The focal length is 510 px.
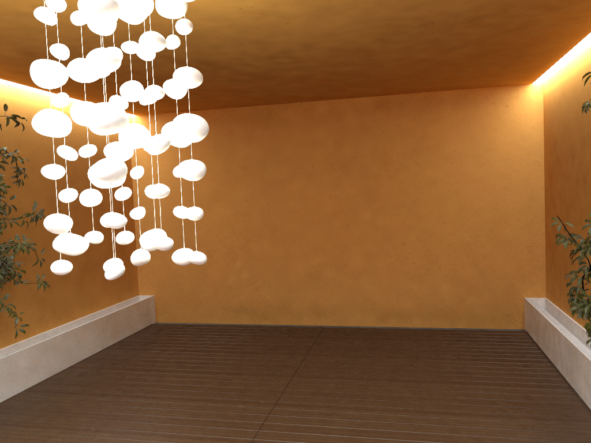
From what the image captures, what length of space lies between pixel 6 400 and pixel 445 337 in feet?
15.2

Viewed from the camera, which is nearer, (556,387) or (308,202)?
(556,387)

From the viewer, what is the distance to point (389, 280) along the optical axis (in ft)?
21.9

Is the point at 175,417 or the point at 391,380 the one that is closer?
the point at 175,417

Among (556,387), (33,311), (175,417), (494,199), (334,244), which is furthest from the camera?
(334,244)

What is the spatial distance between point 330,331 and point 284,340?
650mm

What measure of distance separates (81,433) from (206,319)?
3363mm

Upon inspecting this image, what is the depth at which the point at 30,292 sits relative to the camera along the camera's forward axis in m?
5.38

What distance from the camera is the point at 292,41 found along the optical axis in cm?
406

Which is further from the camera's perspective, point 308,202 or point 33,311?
point 308,202

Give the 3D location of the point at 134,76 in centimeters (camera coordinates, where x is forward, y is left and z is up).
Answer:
(501, 158, 142)

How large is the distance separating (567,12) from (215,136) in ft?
15.1

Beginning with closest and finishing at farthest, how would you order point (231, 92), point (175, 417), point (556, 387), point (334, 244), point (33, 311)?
point (175, 417) → point (556, 387) → point (33, 311) → point (231, 92) → point (334, 244)

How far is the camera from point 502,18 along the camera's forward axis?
3.70 meters

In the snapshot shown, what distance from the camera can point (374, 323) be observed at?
6753 mm

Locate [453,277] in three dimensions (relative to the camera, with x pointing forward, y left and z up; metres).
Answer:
(6.50, -2.00, -0.71)

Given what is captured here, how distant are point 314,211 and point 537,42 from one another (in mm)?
3358

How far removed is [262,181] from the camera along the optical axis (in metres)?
6.97

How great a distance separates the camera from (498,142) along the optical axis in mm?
6284

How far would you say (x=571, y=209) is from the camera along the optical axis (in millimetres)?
5173

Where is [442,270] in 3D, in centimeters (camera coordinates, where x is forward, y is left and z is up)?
(652, -187, -63)

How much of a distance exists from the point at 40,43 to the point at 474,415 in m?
4.38

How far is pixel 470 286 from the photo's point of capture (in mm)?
6460
